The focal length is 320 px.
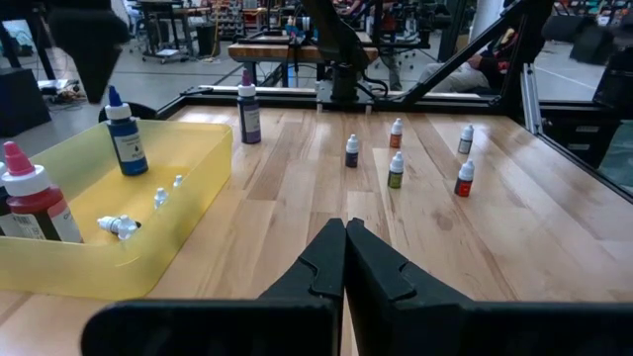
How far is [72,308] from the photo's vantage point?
0.846ft

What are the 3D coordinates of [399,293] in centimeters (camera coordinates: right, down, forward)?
(1.5, 2.1, 6.1)

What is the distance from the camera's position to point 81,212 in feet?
1.224

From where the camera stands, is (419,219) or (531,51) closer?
(419,219)

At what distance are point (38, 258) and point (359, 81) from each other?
0.695 meters

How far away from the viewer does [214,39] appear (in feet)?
15.476

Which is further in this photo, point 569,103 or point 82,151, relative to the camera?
point 569,103

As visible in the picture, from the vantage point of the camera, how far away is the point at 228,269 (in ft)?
0.965

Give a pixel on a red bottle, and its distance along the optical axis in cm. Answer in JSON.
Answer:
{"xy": [29, 198], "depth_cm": 26.0}

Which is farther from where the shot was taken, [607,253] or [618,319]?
[607,253]

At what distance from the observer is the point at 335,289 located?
2.43 inches

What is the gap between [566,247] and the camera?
1.085 feet

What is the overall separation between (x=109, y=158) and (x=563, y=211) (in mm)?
612

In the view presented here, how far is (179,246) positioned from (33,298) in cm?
11.8

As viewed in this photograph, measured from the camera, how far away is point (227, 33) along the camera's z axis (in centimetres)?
502.5

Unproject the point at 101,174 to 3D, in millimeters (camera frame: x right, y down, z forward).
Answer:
(-304, -10, 442)

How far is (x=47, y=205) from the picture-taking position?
0.877 feet

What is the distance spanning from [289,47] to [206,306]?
5.473 ft
